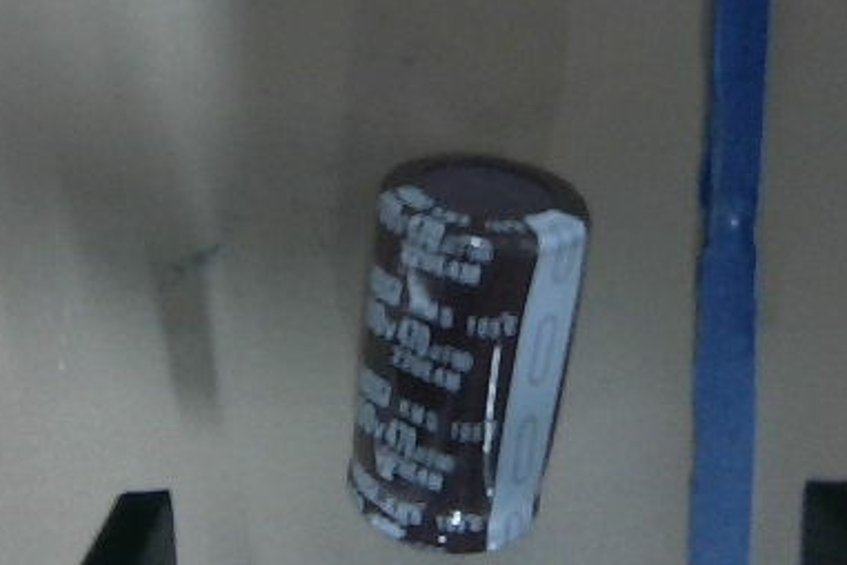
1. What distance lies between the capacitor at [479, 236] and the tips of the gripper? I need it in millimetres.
About 52 mm.
